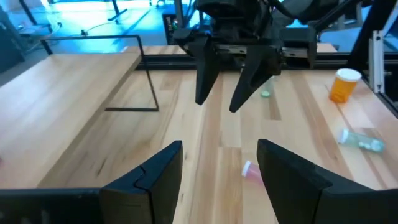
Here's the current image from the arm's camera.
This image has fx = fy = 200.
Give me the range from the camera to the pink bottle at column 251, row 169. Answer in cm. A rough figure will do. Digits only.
33

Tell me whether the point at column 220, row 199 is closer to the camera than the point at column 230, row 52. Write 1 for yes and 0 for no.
0

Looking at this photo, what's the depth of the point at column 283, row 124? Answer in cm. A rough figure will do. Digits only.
42

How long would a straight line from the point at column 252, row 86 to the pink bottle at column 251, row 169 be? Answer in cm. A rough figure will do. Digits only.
15

